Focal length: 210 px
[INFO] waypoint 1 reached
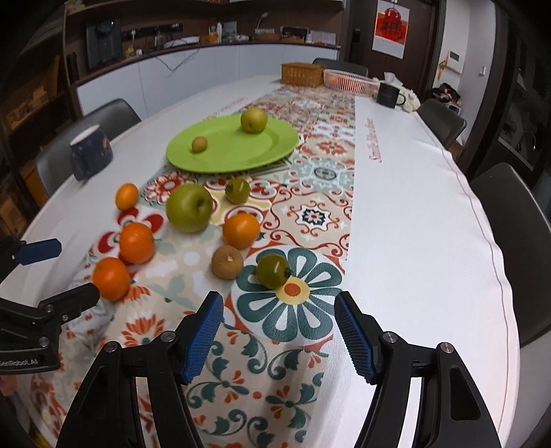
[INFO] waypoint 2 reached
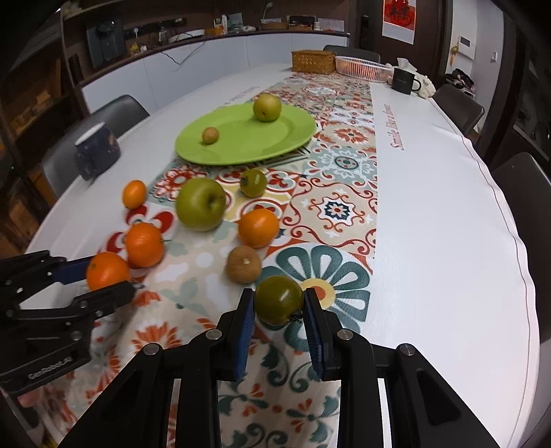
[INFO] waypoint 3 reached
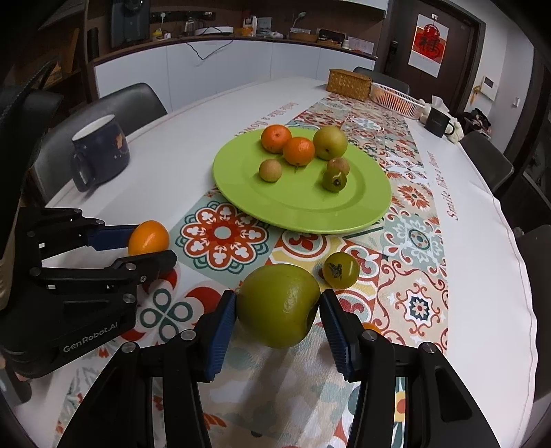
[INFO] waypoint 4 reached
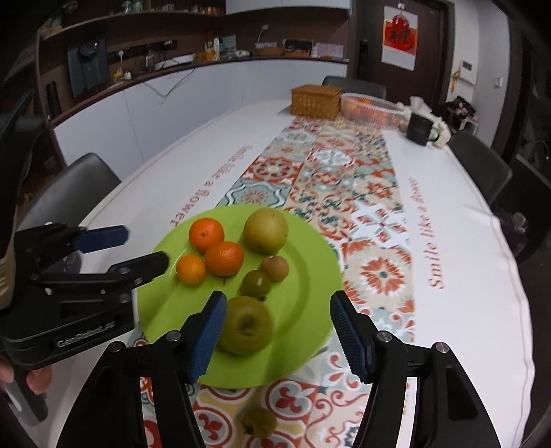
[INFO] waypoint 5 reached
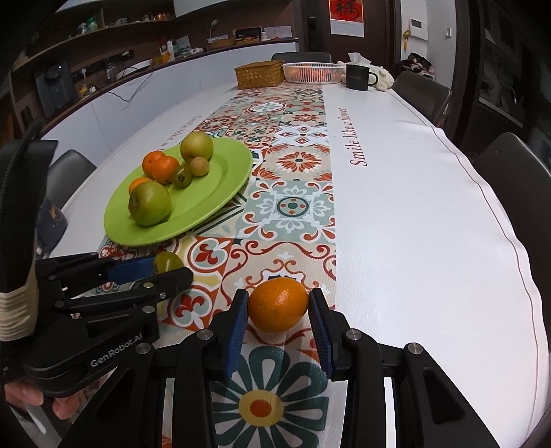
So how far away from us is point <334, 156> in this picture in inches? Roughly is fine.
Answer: 11
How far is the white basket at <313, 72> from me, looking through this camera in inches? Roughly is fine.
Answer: 24
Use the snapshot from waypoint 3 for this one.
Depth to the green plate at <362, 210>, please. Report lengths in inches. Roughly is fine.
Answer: 8
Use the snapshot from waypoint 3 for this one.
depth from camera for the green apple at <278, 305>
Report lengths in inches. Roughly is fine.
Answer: 4
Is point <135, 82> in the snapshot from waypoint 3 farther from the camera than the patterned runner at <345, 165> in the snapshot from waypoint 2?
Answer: yes
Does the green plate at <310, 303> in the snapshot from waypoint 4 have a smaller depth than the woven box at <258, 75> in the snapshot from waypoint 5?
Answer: yes
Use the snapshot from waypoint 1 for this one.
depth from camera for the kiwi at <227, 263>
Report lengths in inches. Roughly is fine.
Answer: 6
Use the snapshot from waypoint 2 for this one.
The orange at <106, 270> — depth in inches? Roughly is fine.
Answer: 4
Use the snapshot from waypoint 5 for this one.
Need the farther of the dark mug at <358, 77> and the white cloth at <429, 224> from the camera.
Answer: dark mug
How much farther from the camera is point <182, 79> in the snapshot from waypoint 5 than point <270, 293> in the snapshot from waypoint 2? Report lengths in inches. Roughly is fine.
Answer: 44
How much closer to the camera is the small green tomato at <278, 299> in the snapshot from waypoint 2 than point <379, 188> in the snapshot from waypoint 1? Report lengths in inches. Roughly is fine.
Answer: 7
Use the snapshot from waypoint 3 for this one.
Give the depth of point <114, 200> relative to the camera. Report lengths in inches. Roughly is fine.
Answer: 8
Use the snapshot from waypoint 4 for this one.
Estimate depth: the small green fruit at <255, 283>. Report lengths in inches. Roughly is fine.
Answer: 8
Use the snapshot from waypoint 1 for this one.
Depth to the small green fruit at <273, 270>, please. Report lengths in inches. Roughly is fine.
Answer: 6
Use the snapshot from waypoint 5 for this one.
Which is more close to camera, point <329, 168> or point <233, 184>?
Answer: point <233, 184>
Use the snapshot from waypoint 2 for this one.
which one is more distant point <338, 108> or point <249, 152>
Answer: point <338, 108>
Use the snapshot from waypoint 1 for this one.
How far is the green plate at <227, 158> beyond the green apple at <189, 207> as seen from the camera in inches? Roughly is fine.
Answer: 4
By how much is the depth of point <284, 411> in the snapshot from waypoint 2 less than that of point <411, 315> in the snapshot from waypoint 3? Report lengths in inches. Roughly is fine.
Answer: 2
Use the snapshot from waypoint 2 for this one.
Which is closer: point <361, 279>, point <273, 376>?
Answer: point <273, 376>
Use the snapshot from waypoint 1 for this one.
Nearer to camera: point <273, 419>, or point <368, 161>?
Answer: point <273, 419>
